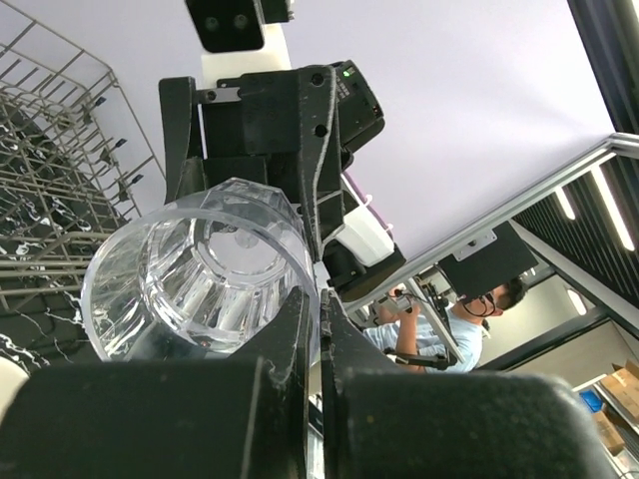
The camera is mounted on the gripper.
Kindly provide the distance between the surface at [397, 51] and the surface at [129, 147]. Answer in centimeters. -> 54.4 cm
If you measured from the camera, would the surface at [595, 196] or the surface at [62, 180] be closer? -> the surface at [62, 180]
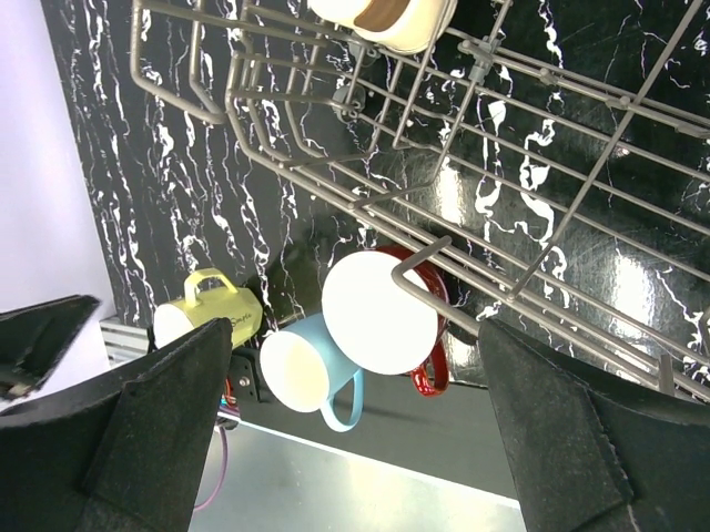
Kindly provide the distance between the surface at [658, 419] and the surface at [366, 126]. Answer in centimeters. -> 39.6 cm
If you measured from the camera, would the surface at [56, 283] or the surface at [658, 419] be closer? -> the surface at [658, 419]
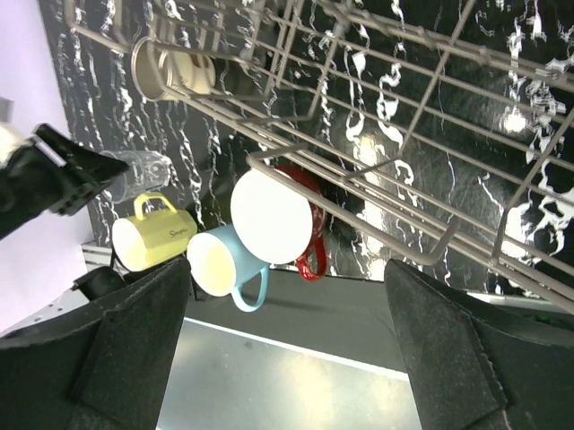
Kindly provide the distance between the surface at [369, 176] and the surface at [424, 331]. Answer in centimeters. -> 31.6 cm
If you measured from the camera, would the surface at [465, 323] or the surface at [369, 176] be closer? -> the surface at [465, 323]
